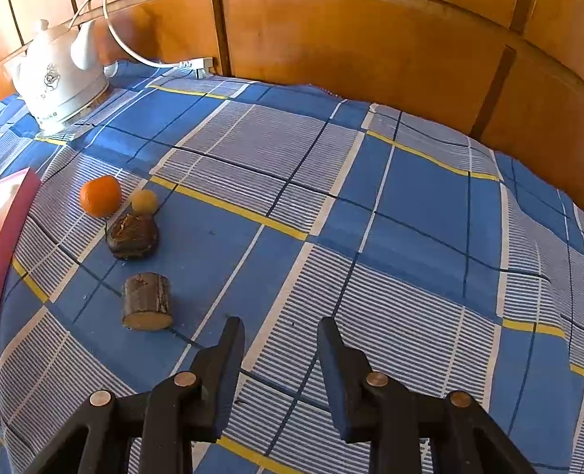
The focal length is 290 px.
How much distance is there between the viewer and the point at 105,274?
0.196m

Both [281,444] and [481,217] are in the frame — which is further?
[481,217]

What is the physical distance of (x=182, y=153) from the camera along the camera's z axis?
0.896 feet

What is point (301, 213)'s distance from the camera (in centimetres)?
23.3

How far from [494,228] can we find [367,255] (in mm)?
140

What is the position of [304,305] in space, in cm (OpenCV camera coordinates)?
(0.9, 4.7, 19.0)

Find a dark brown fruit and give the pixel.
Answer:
(133,237)

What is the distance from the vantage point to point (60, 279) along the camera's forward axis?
0.619 ft

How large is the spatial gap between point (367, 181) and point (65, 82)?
0.446 metres

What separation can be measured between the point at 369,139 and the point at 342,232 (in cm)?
13.0

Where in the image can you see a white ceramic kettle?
[59, 78]

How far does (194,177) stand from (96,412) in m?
0.232

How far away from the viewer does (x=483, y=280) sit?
0.202 meters

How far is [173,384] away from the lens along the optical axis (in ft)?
0.227

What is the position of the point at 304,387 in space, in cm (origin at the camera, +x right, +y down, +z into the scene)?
(0.8, 9.2, 15.8)

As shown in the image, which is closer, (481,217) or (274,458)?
(274,458)

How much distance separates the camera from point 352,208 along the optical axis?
0.237m

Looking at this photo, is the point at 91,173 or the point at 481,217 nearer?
the point at 481,217

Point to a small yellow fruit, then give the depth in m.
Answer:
(143, 202), 0.219 m

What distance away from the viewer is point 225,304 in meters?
0.189
